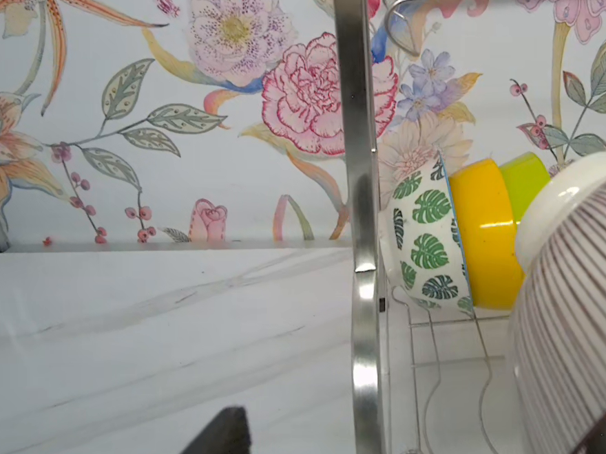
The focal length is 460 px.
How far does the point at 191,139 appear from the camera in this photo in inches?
23.28

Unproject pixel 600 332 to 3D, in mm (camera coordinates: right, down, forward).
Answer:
(58, 20, 82)

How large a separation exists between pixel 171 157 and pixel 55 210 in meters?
0.172

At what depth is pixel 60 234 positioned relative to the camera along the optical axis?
694 mm

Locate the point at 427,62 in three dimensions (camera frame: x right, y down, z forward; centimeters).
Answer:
(13.8, -17.1, 48.5)

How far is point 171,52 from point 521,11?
0.386m

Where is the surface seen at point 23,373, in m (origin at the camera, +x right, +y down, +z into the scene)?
(-0.221, 0.109, 0.470)

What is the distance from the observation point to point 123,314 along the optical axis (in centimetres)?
51.5

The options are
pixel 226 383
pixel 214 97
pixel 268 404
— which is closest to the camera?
pixel 268 404

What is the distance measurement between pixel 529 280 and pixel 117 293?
0.501 meters

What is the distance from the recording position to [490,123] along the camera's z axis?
498 millimetres

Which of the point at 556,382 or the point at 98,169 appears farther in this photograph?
the point at 98,169

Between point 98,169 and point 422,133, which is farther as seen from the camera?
point 98,169

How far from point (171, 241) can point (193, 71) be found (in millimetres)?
214

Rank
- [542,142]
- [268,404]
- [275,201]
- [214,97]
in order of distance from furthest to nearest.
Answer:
1. [275,201]
2. [214,97]
3. [542,142]
4. [268,404]

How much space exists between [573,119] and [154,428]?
48.7cm

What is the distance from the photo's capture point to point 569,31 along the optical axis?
0.432m

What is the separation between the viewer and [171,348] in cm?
46.1

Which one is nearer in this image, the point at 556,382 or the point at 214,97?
the point at 556,382

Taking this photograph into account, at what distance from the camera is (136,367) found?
0.447 m

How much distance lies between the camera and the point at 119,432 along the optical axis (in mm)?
395

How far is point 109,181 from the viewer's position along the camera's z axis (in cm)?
64.3

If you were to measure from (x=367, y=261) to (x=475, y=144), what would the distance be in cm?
34.3
